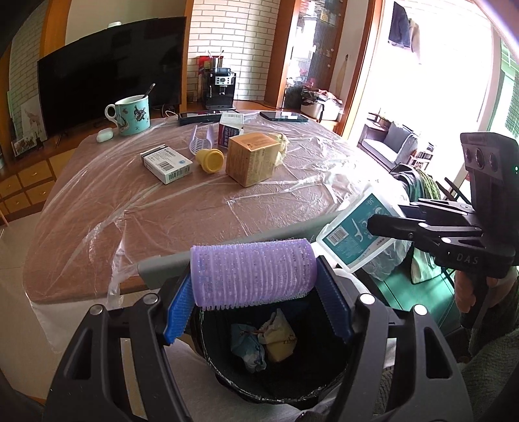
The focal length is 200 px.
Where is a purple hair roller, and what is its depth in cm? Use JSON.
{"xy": [253, 271], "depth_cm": 9.7}
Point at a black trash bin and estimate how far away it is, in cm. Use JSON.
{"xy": [276, 383], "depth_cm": 26.1}
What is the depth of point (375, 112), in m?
2.47
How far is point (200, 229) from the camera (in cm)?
20.9
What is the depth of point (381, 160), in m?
1.94
